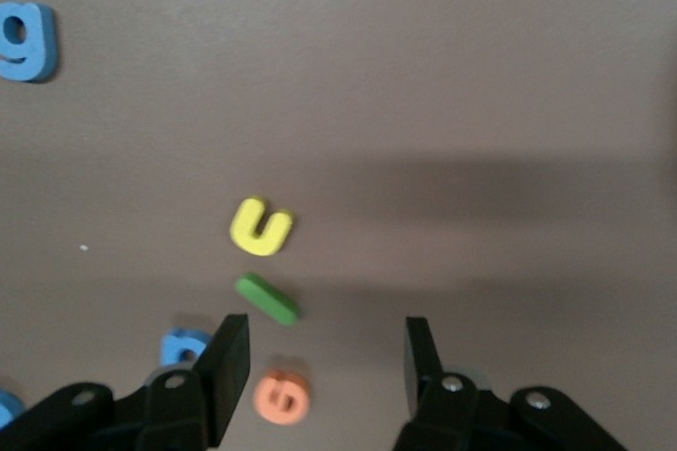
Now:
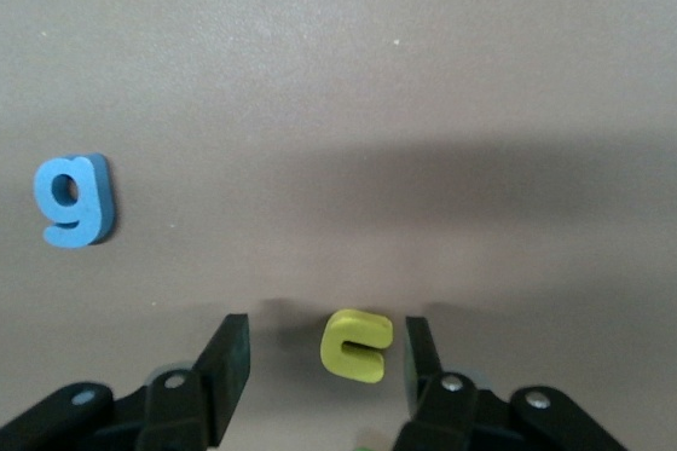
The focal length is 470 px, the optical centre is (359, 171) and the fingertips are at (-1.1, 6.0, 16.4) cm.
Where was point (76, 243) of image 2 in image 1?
[20, 77]
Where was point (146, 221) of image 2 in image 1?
[84, 68]
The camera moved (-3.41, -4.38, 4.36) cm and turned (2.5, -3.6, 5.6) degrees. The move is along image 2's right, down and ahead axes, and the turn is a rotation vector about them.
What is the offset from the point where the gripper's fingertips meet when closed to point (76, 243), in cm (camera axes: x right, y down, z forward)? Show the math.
In image 1: (20, 77)
Lens distortion: small
With the camera's turn undone = (20, 77) rotated by (-2.5, 3.6, -5.6) degrees = (59, 132)
Disparity in y = 132 - 243 = -111 px
Pixels from centre = 132 - 171 = -39 px
Depth = (focal length * move down - pixels from centre * move ahead) / disparity = (470 * (-4.38) - (-39) * 4.36) / (-111) = (-2058.6 - (-170.04)) / (-111) = -1888.56 / (-111) = 17.0 cm
Right of the camera: about -10.4 cm
Down from the camera: about 2.7 cm
Offset = (right, down, depth) - fingertips = (-10.4, 2.7, 17.0) - (-1.1, 6.0, 16.4) = (-9.3, -3.3, 0.6) cm
Is that point where the fingertips would close? no
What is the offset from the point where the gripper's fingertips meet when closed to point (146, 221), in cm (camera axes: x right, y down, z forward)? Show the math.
In image 1: (84, 68)
Lens distortion: small
With the camera's turn undone = (84, 68) rotated by (-2.5, 3.6, -5.6) degrees = (117, 117)
Disparity in y = 117 - 221 = -104 px
Pixels from centre = 117 - 171 = -54 px
Depth = (focal length * move down - pixels from centre * move ahead) / disparity = (470 * (-4.38) - (-54) * 4.36) / (-104) = (-2058.6 - (-235.44)) / (-104) = -1823.16 / (-104) = 17.5 cm
Right of the camera = (x - centre x) * depth / focal length = (146 - 359) * 17.5 / 470 = -7.9 cm
Down from the camera = (y - centre y) * depth / focal length = (221 - 171) * 17.5 / 470 = 1.9 cm
Offset = (right, down, depth) - fingertips = (-7.9, 1.9, 17.5) - (-1.1, 6.0, 16.4) = (-6.8, -4.1, 1.1) cm
Is that point where the fingertips would close? no
